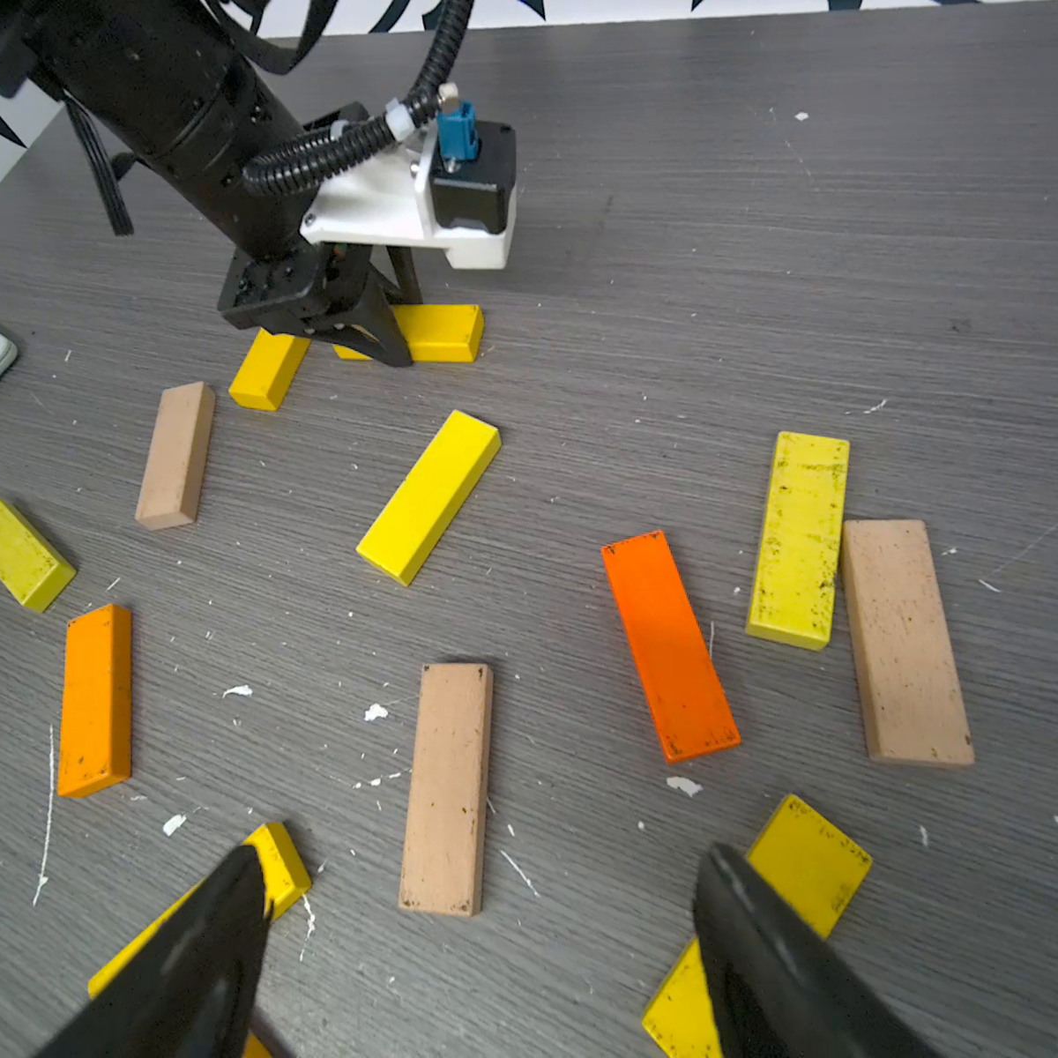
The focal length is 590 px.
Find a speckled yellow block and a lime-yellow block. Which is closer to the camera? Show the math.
Speckled yellow block: pixel (789, 614), depth ≈ 23.5 cm
Lime-yellow block: pixel (419, 512), depth ≈ 29.7 cm
Comparison: 23.5 < 29.7
Answer: speckled yellow block
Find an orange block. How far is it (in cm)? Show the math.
Position in the image: (666, 641)
Edge pixels: (634, 657), (702, 636)
Span in pixels = √((702 - 634)² + (657 - 636)²) = 71 px
Real span ≈ 2.9 cm
Distance = focal length · real span / span in pixels = 590 · 2.9 / 71 = 24.1 cm
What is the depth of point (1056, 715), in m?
0.213
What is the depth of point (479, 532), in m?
0.301
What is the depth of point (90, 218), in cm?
53.6
